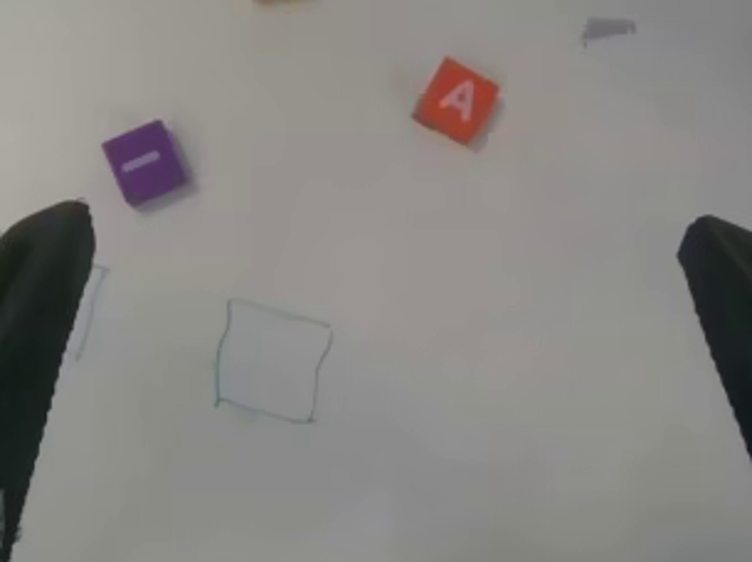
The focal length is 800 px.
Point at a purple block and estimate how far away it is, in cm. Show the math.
Location: (141, 151)
Edges: (133, 131), (159, 196)
Size in the image = sqrt((159 - 133)^2 + (196 - 131)^2) = 70 px
Actual size ≈ 3.1 cm
Depth = focal length * actual size / size in the image = 800 * 3.1 / 70 = 35.4 cm
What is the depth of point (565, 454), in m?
0.381
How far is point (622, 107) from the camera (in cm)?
39.8
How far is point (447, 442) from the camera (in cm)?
37.8
